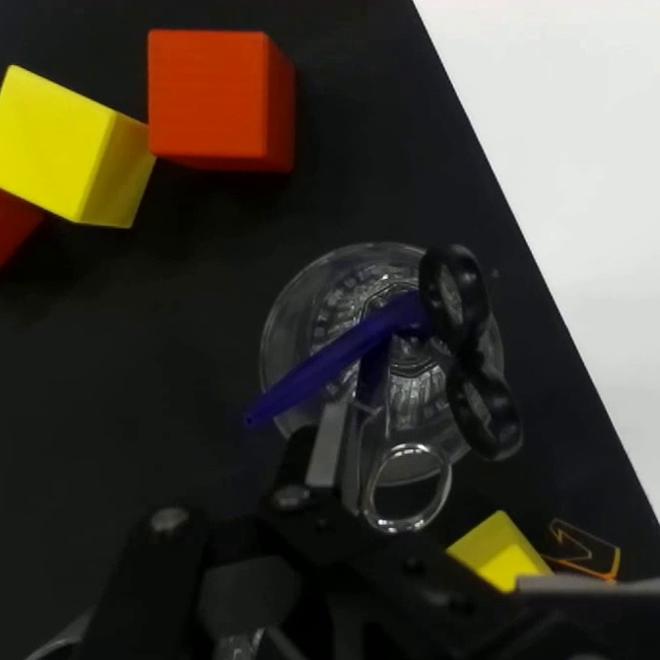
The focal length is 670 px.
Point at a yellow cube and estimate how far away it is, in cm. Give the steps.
Position in the image: (66, 158)
Endpoints: (42, 207), (91, 100)
Apparent size = √((91 − 42)² + (207 − 100)²) = 118 px
Physical size ≈ 4.9 cm
Distance from the camera = focal length × physical size / apparent size = 670 × 4.9 / 118 = 27.8 cm
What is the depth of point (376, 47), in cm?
31.7
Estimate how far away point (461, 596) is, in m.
0.09
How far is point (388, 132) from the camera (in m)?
0.32
